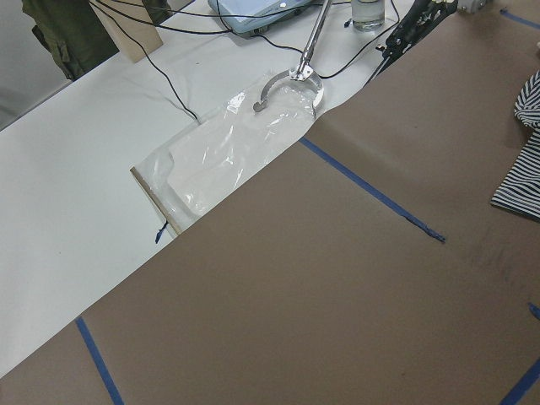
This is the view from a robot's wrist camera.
Query: From this vantage point, how far off is the spot at column 461, row 216, in inches?
Result: 18.8 inches.
Query: Estimate depth: the spot at column 64, row 132. Measure in inches.
Result: 36.0 inches.
Query: Determine the distance from the spot at column 408, row 44 to the spot at column 477, row 56. Measure in inches.
Result: 7.1 inches.
Query: what is distance of the spot at column 477, row 56 to the camera
Measure in inches.
Result: 23.9 inches.
Query: Estimate the camera's range to the spot at column 344, row 40. Measure in inches.
Result: 34.1 inches.
Query: Is distance camera to the spot at column 408, row 44 smaller than 12 inches? Return a boolean.
Result: False
